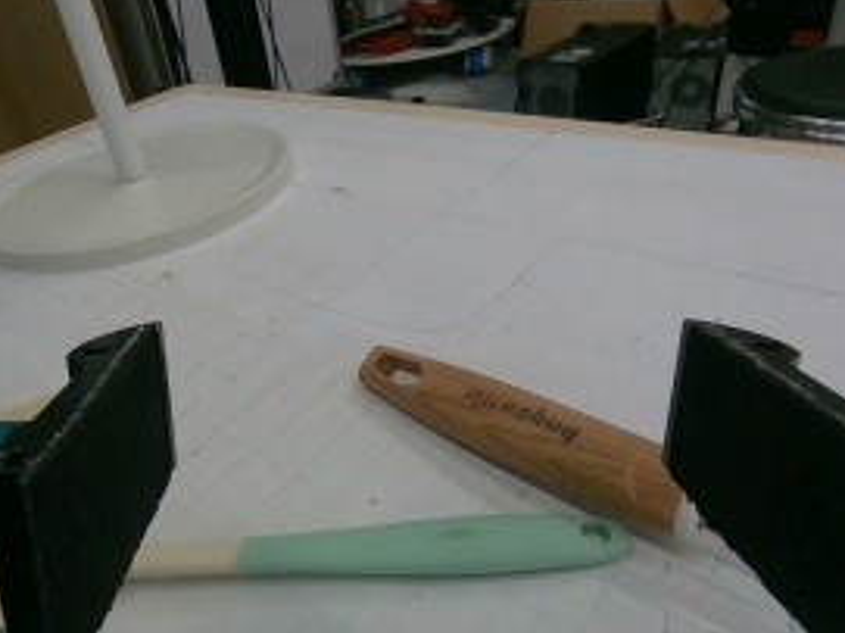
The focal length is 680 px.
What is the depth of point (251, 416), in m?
0.249
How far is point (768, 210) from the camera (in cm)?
31.1
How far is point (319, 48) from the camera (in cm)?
249.6
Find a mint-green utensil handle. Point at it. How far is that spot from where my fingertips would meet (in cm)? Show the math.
Where the fingertips would meet: at (403, 375), depth ≈ 11.2 cm
Mint-green utensil handle: at (472, 547), depth ≈ 17.9 cm
Forward = object depth − fingertip depth = 17.9 − 11.2 = 6.7 cm
Right of the fingertips ≈ 2.4 cm
Down from the fingertips ≈ 4.9 cm
Straight-line distance = √(forward² + right² + down²) = √(6.7² + 2.4² + 4.9²) = 8.6 cm
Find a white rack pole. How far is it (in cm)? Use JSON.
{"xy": [70, 14], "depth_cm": 38.8}
